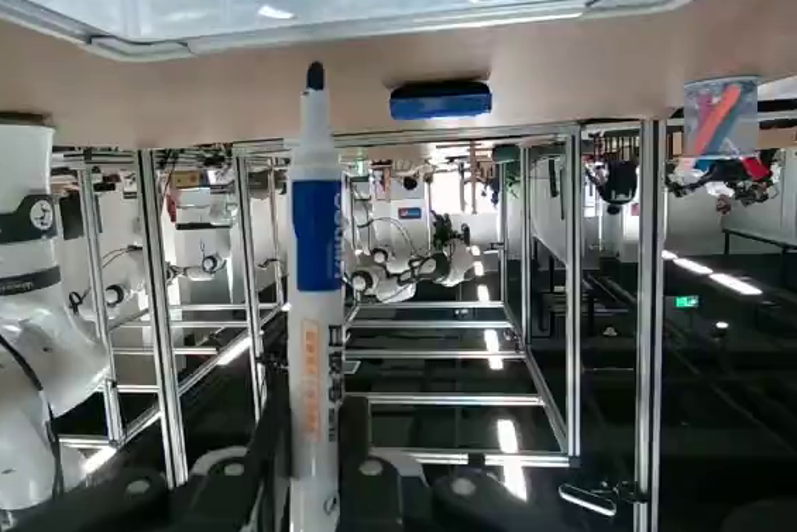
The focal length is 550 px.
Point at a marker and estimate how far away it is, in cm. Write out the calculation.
Location: (312, 323)
Edge pixels: (289, 316), (344, 315)
Size in the image = sqrt((344 - 289)**2 + (316 - 315)**2) = 55 px
Physical size ~ 1.3 cm
Distance = focal length * physical size / size in the image = 550 * 1.3 / 55 = 13.0 cm
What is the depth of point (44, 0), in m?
0.22
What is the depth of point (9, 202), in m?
0.65
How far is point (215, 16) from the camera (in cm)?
26.2
